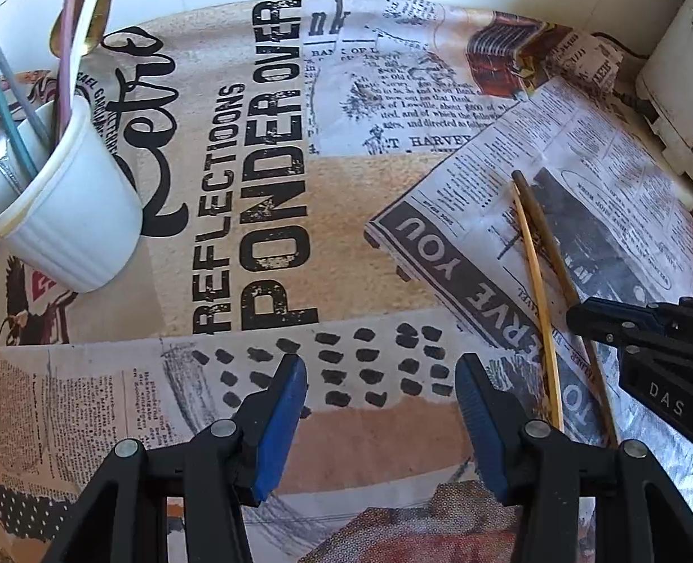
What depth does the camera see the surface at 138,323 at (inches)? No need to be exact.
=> 7
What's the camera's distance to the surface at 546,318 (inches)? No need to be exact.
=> 7
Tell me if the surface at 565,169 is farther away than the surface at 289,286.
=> Yes.
